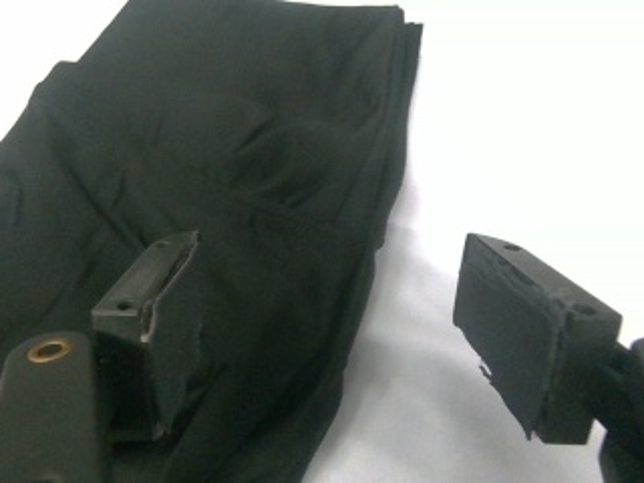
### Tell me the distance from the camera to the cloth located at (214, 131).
Roughly 18.8 cm.

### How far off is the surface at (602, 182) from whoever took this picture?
Roughly 15.3 cm.

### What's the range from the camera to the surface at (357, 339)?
Roughly 13.8 cm.

